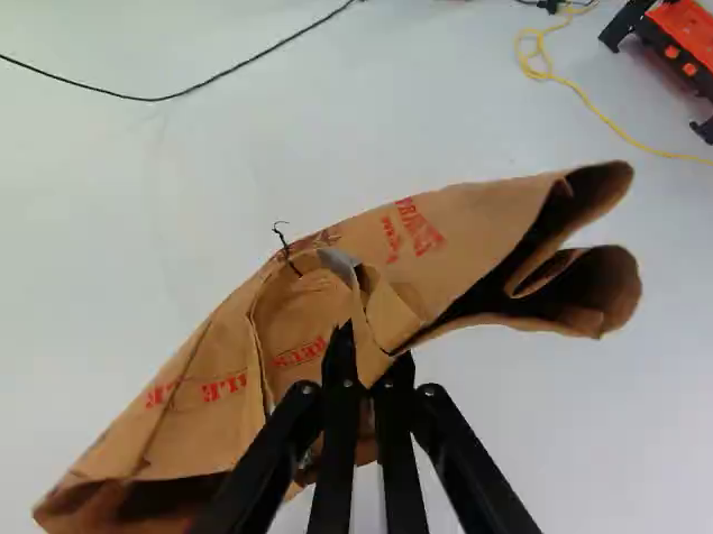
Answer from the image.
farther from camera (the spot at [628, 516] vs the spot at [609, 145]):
the spot at [609, 145]
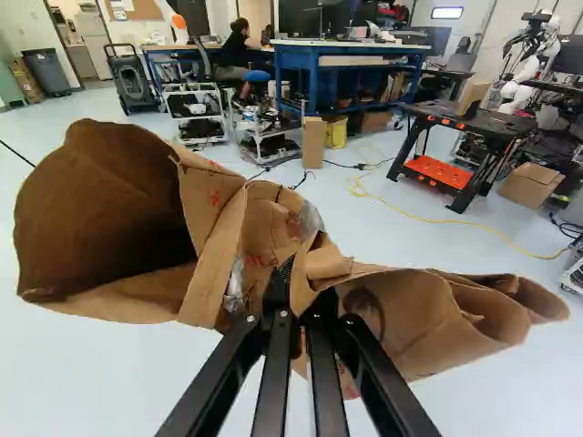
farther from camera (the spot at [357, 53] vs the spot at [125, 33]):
the spot at [125, 33]
